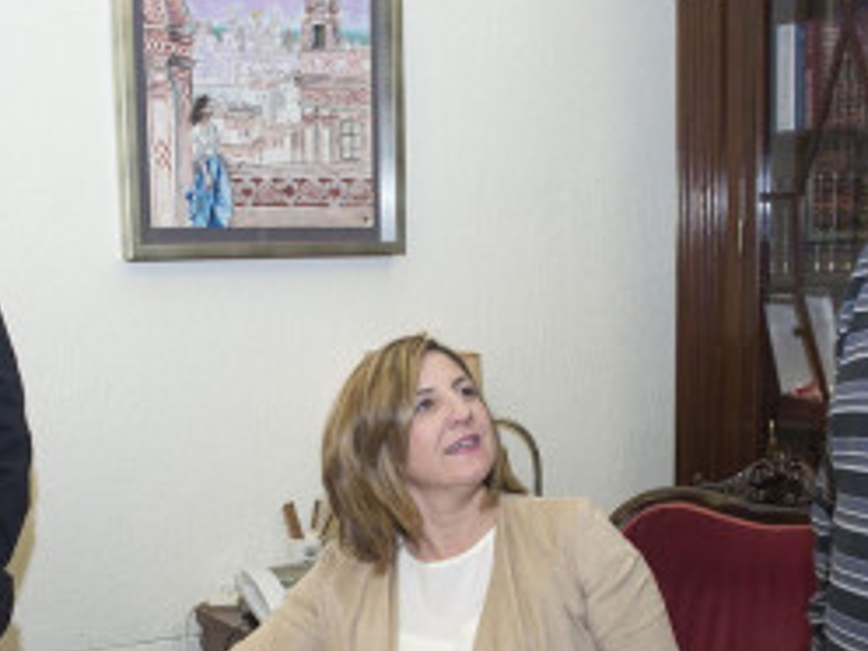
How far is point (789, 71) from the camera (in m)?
3.03
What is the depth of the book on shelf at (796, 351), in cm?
305.1
